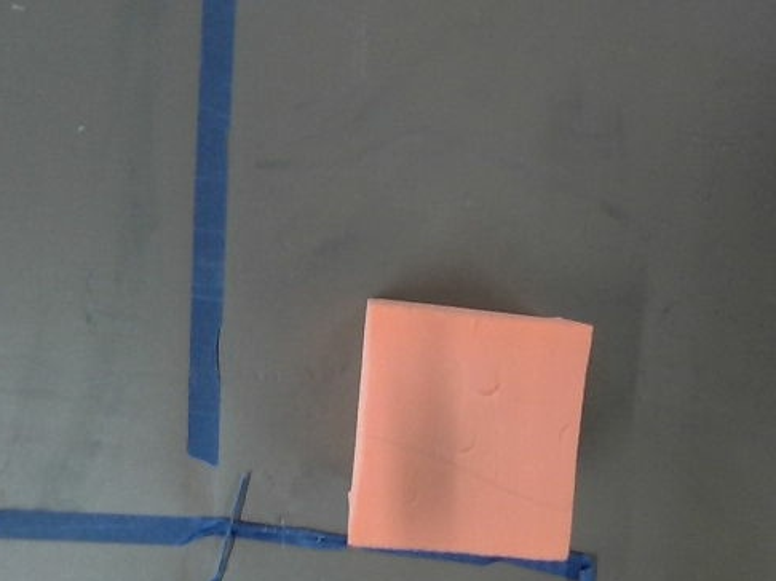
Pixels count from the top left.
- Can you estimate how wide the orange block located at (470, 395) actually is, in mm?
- Approximately 57 mm.
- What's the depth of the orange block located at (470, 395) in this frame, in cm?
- Approximately 18.9 cm.
